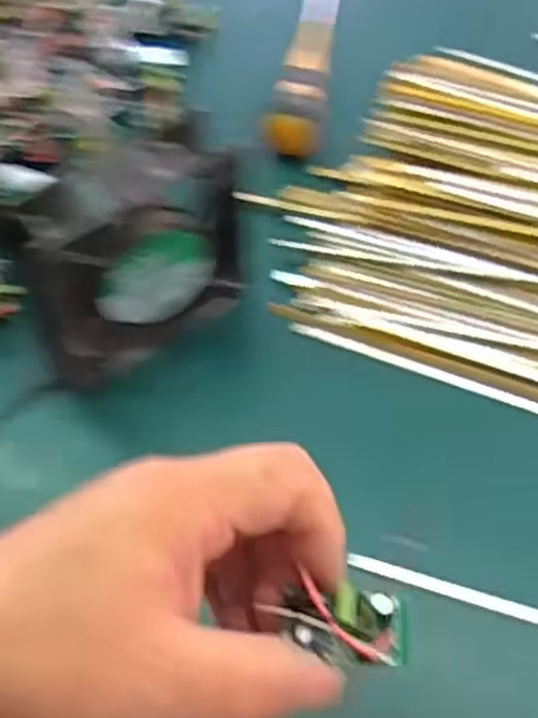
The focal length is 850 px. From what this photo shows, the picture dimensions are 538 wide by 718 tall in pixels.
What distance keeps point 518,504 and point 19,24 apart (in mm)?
406

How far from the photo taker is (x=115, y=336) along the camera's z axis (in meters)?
0.481

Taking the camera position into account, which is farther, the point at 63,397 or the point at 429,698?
the point at 63,397

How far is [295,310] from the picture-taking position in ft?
1.654

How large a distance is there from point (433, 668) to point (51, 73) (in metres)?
0.416

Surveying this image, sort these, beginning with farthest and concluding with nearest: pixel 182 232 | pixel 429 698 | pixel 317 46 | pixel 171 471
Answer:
pixel 317 46, pixel 182 232, pixel 429 698, pixel 171 471

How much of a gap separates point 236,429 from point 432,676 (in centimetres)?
17.5

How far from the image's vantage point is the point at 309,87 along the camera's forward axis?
0.582 meters

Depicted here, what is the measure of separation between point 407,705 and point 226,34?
70.3 centimetres

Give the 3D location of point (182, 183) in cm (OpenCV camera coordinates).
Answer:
(-4.4, -8.9, 42.9)

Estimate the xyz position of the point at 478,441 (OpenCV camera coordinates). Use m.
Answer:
(0.115, 0.045, 0.478)

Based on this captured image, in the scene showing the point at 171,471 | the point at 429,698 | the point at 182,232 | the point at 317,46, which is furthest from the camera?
the point at 317,46

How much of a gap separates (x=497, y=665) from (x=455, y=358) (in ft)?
0.547

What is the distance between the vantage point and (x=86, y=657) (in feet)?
0.700

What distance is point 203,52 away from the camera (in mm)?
871

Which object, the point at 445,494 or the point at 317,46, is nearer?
the point at 445,494

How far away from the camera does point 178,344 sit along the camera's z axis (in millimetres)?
493

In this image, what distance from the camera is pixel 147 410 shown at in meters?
0.487

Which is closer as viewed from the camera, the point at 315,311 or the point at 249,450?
the point at 249,450

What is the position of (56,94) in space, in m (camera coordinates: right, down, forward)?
(-0.138, -0.172, 0.542)

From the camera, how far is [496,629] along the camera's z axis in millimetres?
401

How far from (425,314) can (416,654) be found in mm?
190

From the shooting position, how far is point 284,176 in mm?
566
